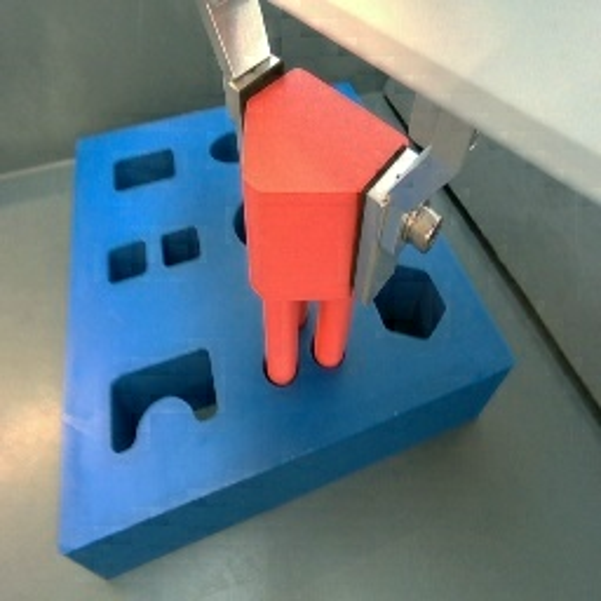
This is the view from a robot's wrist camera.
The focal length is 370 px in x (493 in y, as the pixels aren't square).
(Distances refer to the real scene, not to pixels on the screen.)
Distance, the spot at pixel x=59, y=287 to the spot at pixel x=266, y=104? I'd say 22.9 cm.
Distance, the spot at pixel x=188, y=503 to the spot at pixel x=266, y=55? I'd say 14.2 cm.
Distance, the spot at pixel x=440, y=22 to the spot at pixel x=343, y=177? I'd say 4.6 cm.
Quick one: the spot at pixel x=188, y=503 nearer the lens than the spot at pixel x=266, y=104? No.
